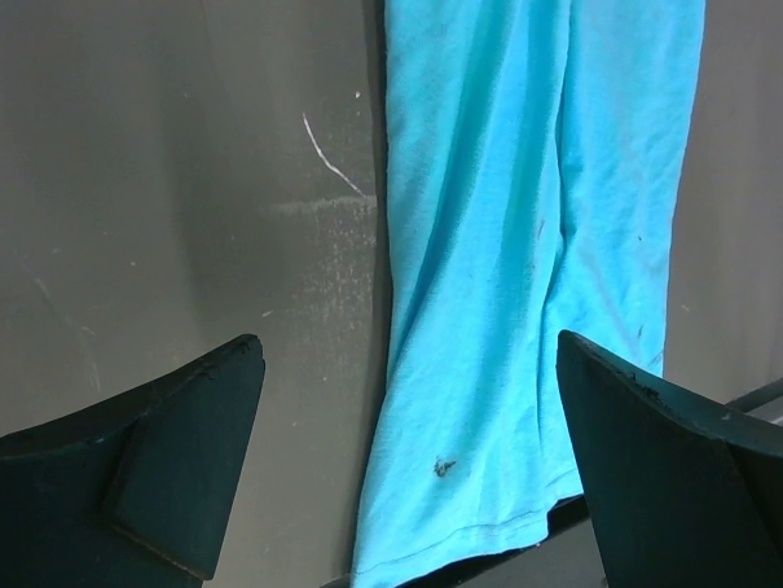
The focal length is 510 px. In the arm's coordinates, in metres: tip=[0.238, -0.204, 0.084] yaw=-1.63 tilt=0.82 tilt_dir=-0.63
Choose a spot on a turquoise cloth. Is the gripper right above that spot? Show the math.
Turquoise cloth: pixel (542, 84)
Going straight down, the gripper lands at: (324, 297)
Offset right in the picture ≈ 0.093 m
Offset up in the picture ≈ 0.088 m
Picture right, in the arm's axes = (cos(yaw), sin(yaw)) = (cos(-1.63), sin(-1.63)) = (-0.059, -0.998)
Picture up, in the arm's axes = (-sin(yaw), cos(yaw)) = (0.998, -0.059)
Move = offset right · picture right + offset up · picture up = 0.093 · (-0.059, -0.998) + 0.088 · (0.998, -0.059) = (0.082, -0.098) m
New position = tip + move = (0.238, -0.204) + (0.082, -0.098) = (0.320, -0.302) m
Distance to move = √(0.082² + (-0.098)²) = 0.128 m
Lined up (within 0.02 m)? 0.128 ≥ 0.02, so no
